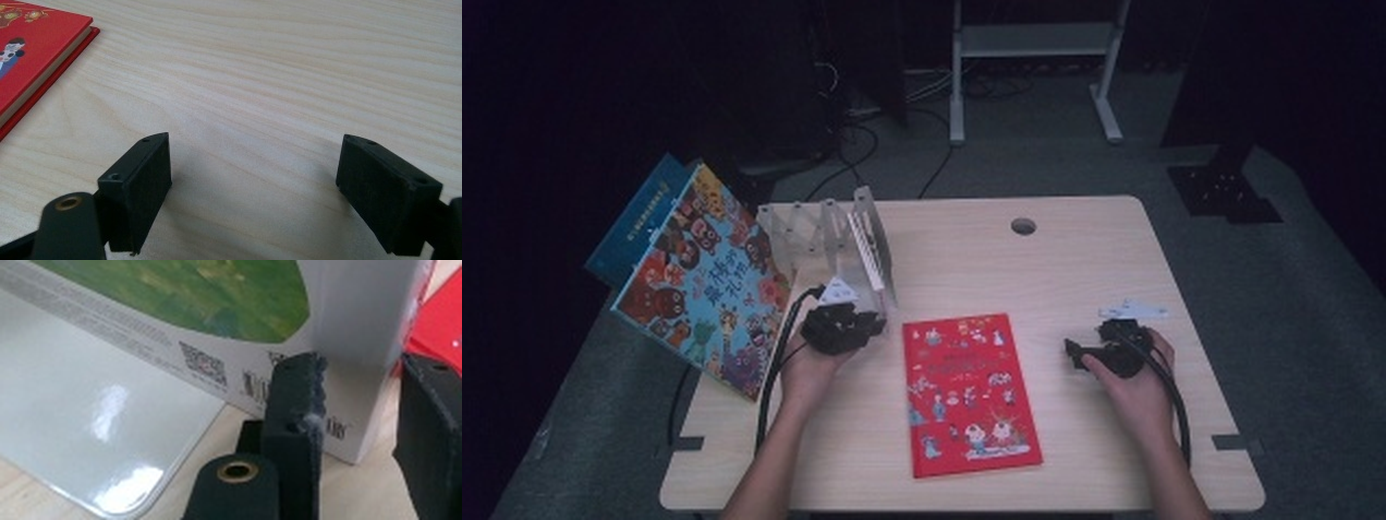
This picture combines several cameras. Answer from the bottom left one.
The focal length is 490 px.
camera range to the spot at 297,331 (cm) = 8.9
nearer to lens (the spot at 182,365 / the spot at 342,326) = spot at 342,326
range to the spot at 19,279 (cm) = 17.0
